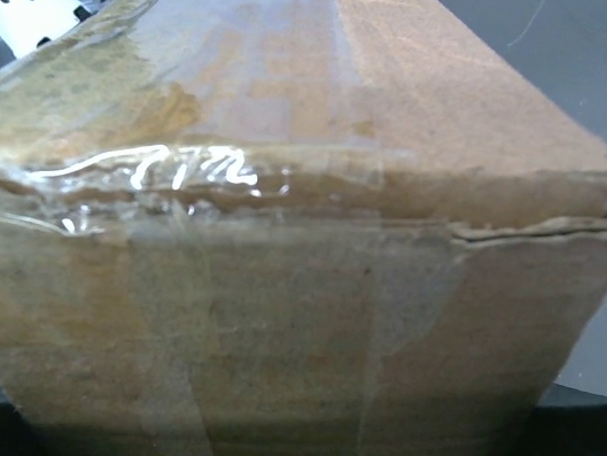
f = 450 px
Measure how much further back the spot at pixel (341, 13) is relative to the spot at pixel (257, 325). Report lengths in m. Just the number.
0.029
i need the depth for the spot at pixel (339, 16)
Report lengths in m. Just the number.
0.080
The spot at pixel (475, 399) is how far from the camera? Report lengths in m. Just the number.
0.059
